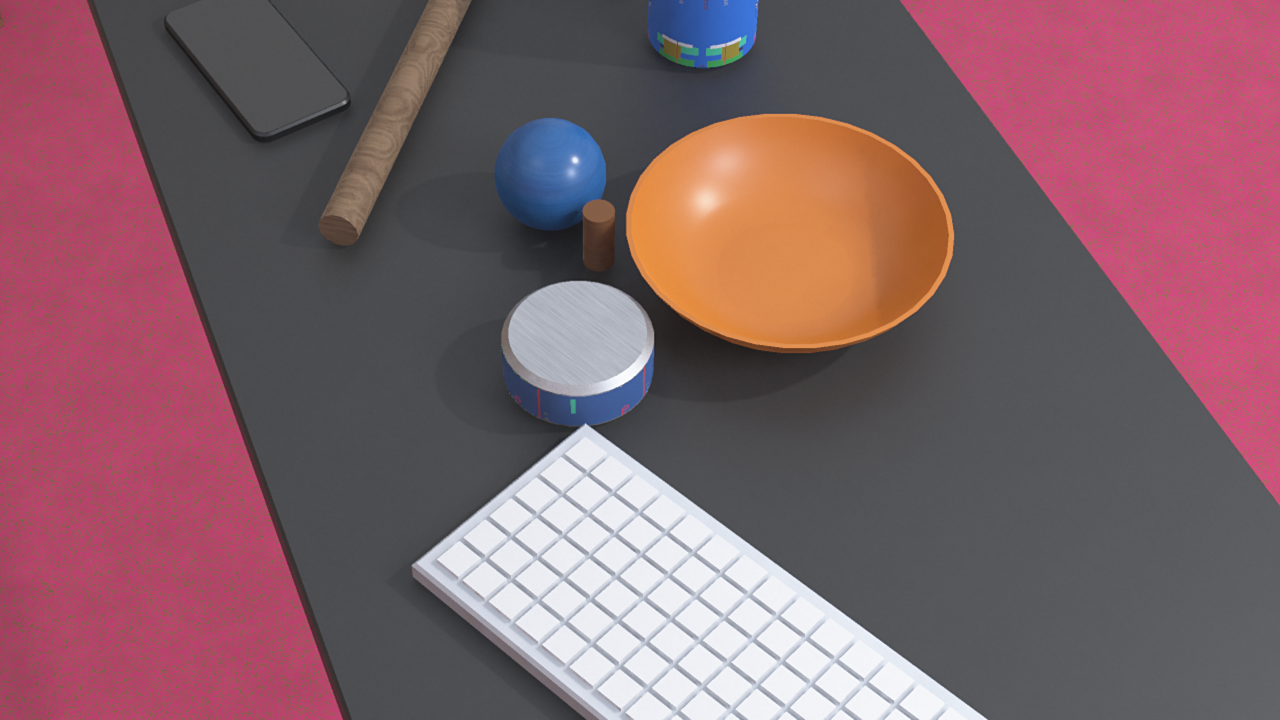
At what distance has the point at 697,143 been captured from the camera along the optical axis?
1.24 metres

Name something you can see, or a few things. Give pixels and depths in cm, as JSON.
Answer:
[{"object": "phone", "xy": [257, 65], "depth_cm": 132.3}, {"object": "ball", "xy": [549, 173], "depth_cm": 119.2}]

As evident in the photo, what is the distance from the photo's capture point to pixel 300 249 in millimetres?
1229

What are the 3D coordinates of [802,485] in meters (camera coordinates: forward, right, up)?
(1.118, 0.088, -0.068)

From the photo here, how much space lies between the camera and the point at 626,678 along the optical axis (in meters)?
1.02

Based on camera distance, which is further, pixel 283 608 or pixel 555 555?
pixel 283 608

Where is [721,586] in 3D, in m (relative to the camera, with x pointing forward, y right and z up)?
(1.054, 0.042, -0.116)

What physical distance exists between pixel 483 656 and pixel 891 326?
0.29 metres

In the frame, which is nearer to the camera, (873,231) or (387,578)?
(387,578)

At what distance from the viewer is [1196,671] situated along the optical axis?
1.04 metres

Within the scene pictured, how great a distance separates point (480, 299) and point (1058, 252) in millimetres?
347

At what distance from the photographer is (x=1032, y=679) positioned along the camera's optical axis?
1.04m

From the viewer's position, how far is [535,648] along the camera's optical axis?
1031 mm

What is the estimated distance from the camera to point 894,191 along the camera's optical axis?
123.0cm

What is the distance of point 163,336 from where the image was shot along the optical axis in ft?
7.71

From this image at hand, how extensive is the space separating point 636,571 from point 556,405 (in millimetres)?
116

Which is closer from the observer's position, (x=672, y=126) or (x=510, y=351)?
(x=510, y=351)

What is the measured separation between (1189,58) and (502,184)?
1706 mm
